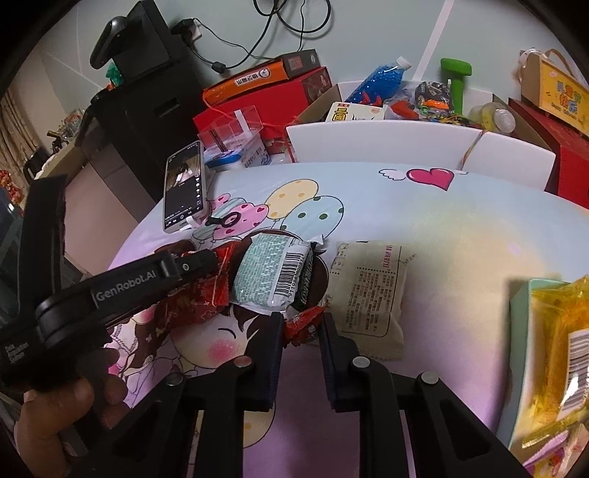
the pale green packet @ (270, 272) depth: 161 mm
viewer distance to the small red candy wrapper @ (303, 325): 109 mm
the surface at (297, 366) depth estimate: 140 mm
Euclidean distance the pale green packet @ (270, 272) to the small red candy wrapper @ (303, 325): 62 mm
the surface at (119, 239) distance from viewpoint: 658 mm
the surface at (378, 249) depth from viewpoint: 154 mm
the surface at (117, 304) depth (from camera): 76 mm
the surface at (412, 362) z distance from camera: 118 mm
